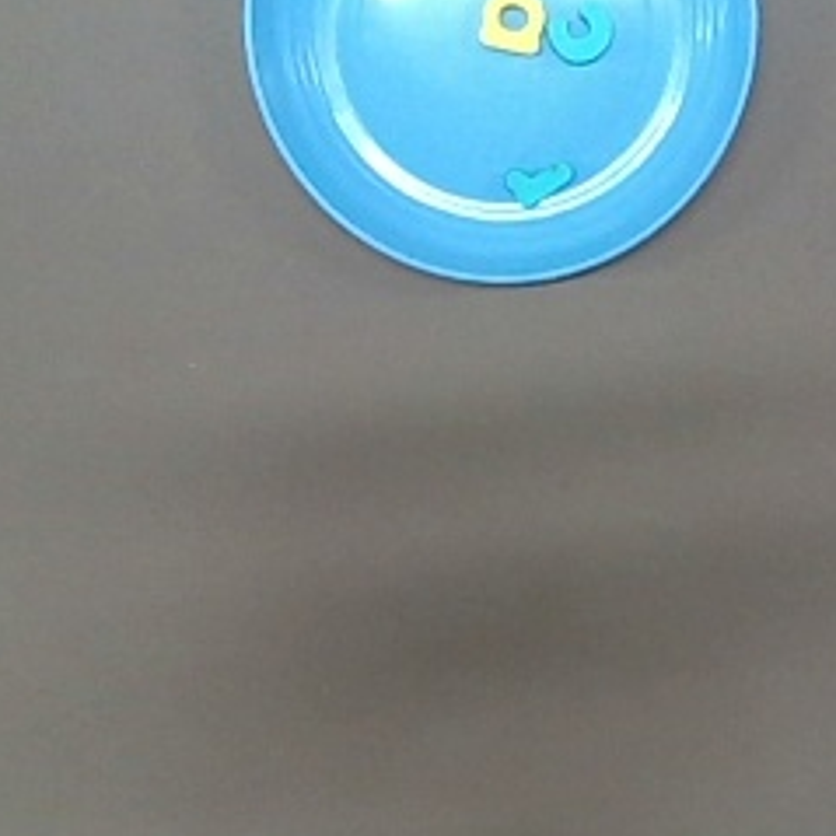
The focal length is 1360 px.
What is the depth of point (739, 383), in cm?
57.3
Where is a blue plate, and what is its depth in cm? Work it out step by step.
Pixel: (669, 141)
Opposite edges: (243, 20), (760, 20)
Size in the image = 760 - 243 = 517 px
Physical size: about 20.0 cm
Depth = focal length * physical size / size in the image = 1360 * 20.0 / 517 = 52.6 cm
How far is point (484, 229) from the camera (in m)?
0.547
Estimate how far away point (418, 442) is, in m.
0.577
